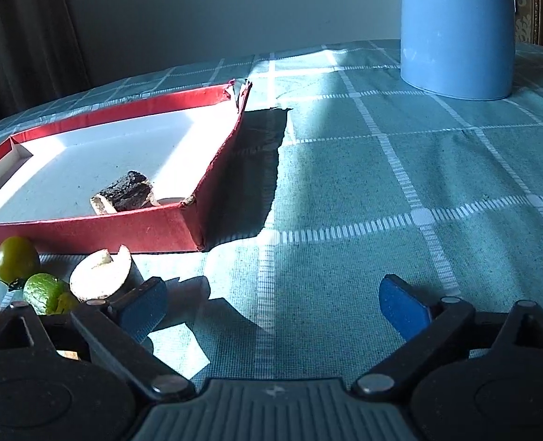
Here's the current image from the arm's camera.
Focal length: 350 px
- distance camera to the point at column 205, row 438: 46 millimetres
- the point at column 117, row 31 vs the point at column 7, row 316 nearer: the point at column 7, row 316
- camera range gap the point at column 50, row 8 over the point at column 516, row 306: 902 millimetres
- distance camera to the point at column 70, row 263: 210 millimetres
